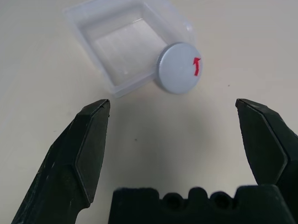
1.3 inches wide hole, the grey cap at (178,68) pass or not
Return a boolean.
false
